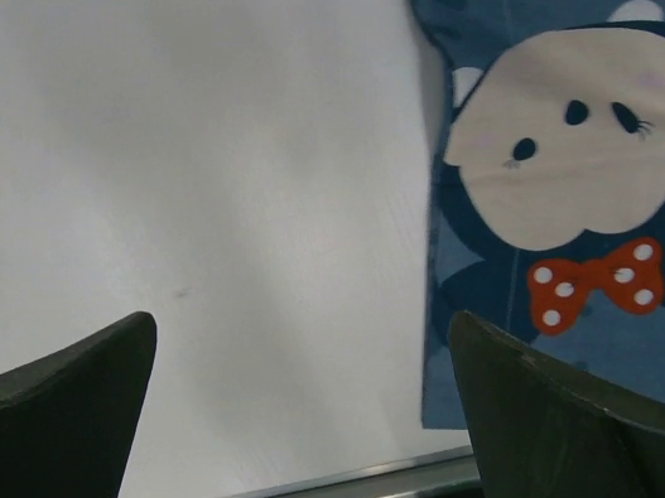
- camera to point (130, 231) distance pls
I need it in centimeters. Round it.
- Maybe 30 centimeters.
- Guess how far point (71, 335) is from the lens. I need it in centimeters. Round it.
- Around 33 centimeters.
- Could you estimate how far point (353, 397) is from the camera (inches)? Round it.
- That's 13 inches.
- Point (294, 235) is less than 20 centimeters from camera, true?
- No.
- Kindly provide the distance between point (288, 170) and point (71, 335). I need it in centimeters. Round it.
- Close to 19 centimeters.
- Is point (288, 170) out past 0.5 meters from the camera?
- No.
